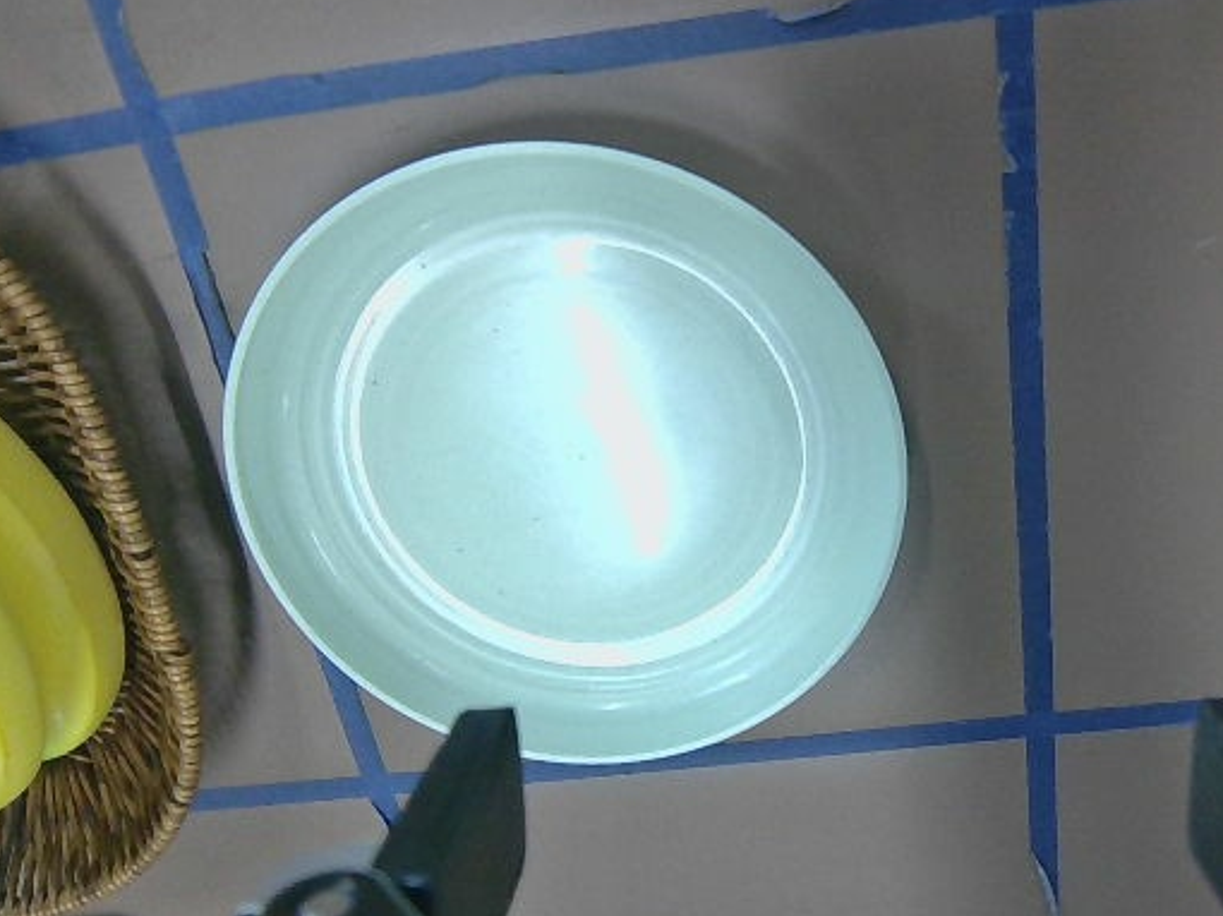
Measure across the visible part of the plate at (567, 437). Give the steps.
Actual size ≈ 19.5 cm
Opposite edges: (236, 352), (896, 548)
Size in pixels = √((896 − 236)² + (548 − 352)²) = 688 px
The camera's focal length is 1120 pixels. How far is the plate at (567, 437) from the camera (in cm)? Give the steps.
Distance = focal length × actual size / size in pixels = 1120 × 19.5 / 688 = 31.7 cm
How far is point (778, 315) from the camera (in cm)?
31.5
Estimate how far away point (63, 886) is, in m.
0.384
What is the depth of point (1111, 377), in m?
0.334
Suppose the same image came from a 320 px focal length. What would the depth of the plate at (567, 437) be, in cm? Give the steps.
Distance = focal length × actual size / size in pixels = 320 × 19.5 / 688 = 9.1 cm
